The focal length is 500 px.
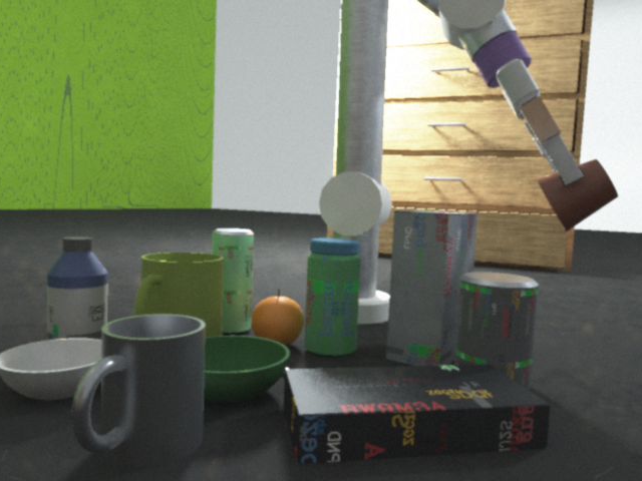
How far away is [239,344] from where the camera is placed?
505 mm

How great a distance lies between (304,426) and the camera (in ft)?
1.106

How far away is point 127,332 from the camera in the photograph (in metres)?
0.374

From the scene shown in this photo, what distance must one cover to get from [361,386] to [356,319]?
0.608ft

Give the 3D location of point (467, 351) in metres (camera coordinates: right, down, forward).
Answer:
(0.143, 0.108, 0.480)

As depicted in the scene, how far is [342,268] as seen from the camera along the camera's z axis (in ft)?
1.808

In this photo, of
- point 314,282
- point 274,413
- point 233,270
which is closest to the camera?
point 274,413

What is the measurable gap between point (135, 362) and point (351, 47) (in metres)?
0.547

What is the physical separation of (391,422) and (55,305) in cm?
37.9

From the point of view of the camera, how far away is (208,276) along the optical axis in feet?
1.819

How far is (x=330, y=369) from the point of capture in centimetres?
42.7

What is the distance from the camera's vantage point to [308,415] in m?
0.337

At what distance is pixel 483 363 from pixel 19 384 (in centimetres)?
40.0

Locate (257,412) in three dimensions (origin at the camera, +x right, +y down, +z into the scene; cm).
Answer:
(-5.3, 14.4, 41.8)

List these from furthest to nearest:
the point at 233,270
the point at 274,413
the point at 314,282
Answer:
the point at 233,270 > the point at 314,282 > the point at 274,413

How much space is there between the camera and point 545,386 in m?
0.502

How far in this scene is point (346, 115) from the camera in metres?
0.718

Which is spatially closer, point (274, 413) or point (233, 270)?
point (274, 413)

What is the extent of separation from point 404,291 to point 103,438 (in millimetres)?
336

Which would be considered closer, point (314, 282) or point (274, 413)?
point (274, 413)

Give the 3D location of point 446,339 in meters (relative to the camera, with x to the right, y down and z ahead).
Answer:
(0.139, 0.109, 0.545)

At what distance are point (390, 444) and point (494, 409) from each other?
0.081 meters
